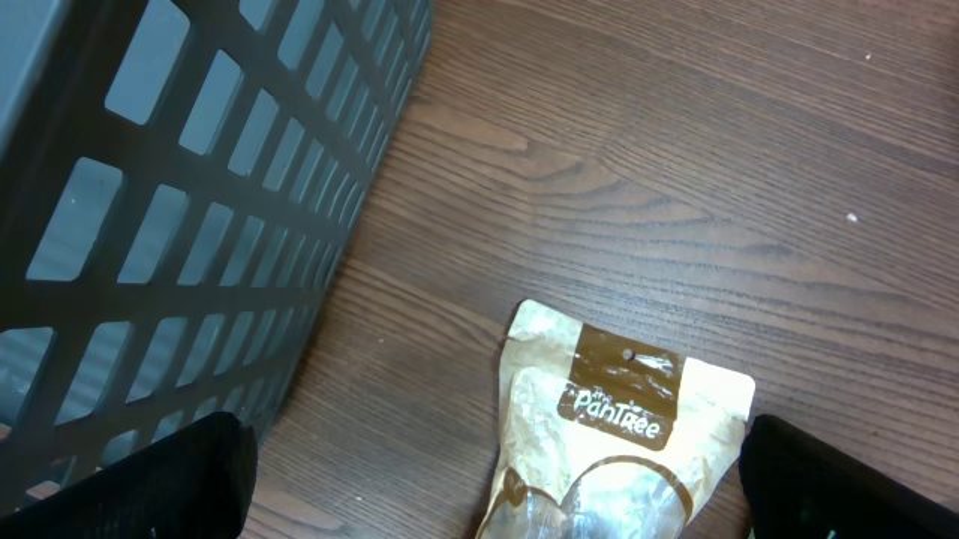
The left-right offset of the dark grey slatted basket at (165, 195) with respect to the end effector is eight centimetres to the left.
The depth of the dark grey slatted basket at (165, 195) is twelve centimetres.
